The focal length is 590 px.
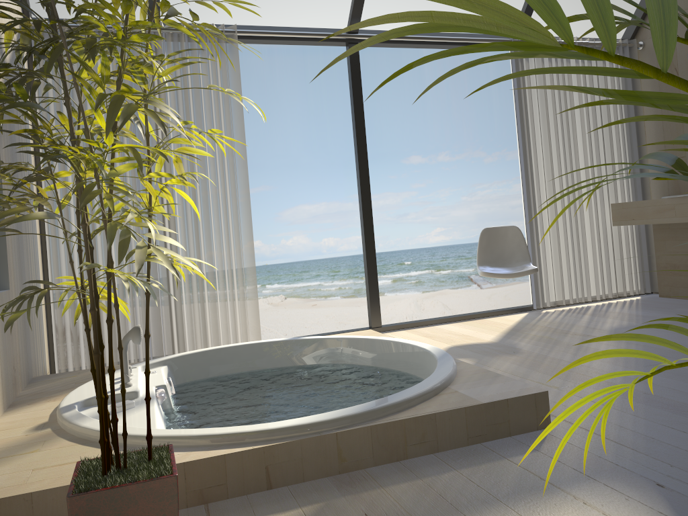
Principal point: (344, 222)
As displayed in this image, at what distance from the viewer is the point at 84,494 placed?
1.12m

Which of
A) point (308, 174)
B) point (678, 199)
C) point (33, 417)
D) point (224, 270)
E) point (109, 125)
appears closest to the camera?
point (109, 125)

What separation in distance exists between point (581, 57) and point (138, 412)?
6.99 feet

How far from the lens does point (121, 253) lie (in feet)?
3.59

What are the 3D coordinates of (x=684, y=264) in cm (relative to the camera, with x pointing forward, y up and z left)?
(451, -32, -258)

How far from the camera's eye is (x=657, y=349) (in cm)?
300

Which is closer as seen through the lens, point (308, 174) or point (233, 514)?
point (233, 514)

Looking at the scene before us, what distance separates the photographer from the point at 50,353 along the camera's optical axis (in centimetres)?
348

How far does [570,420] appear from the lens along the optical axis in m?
2.07

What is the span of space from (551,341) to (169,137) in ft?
8.43

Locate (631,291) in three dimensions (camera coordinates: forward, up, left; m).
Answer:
(4.75, -0.56, -2.29)

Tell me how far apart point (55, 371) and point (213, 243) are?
1.17m

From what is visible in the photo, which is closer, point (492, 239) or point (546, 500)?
point (546, 500)

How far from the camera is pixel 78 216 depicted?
1.31 m

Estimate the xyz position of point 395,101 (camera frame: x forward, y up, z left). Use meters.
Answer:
(14.90, 3.04, -1.29)

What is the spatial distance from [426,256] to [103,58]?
14121 mm

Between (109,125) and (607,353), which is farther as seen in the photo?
(109,125)

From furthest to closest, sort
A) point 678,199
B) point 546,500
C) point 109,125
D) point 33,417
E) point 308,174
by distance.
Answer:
point 308,174 → point 678,199 → point 33,417 → point 546,500 → point 109,125

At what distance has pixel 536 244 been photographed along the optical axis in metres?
4.47

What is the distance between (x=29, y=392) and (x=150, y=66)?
2026 mm

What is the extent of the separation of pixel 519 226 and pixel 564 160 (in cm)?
1065

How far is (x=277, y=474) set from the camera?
171cm

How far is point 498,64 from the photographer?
49.1 ft
